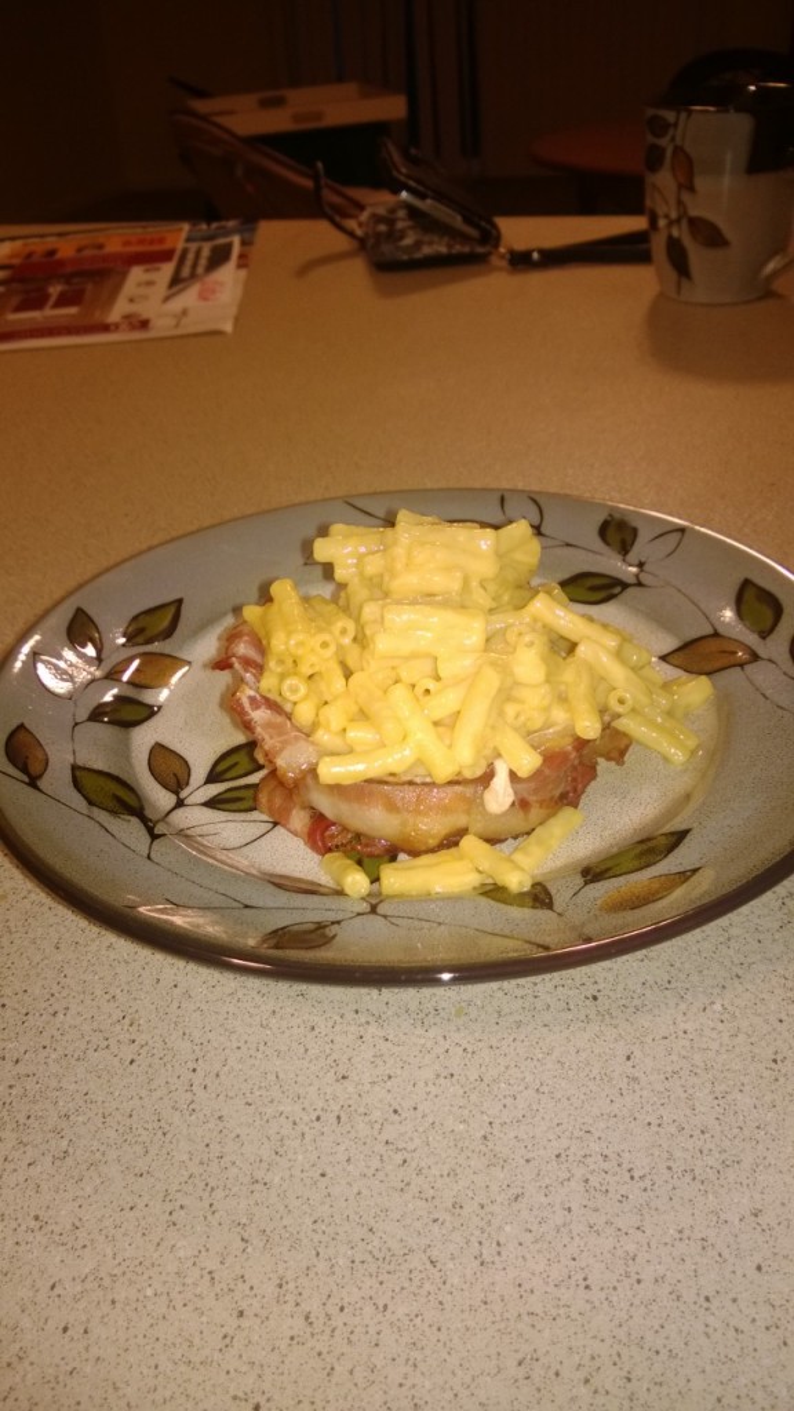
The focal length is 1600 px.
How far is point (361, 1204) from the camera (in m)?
0.428
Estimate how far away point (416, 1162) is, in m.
0.437
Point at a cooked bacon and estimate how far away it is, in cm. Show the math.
Pixel: (393, 799)
Edge pixels: (261, 757), (574, 805)
Span in the image = √((574 − 261)² + (805 − 757)²) = 317 px
True span ≈ 10.5 cm
Depth = focal length × true span ÷ span in the image = 1600 × 10.5 ÷ 317 = 53.0 cm
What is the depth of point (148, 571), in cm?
64.1
